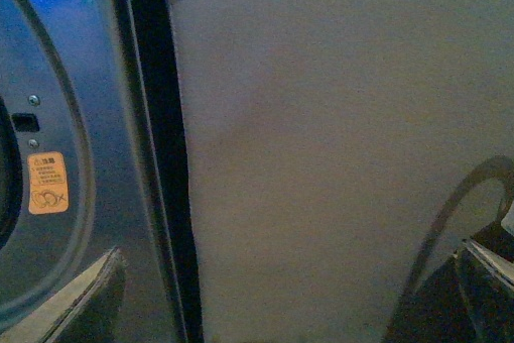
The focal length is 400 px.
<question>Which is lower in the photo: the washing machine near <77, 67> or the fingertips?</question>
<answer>In the photo, the fingertips appear lower than the washing machine near <77, 67>.</answer>
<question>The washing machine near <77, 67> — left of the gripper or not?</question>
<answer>yes</answer>
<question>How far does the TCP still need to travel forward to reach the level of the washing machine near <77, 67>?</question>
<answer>Looks like 0.206 m.</answer>
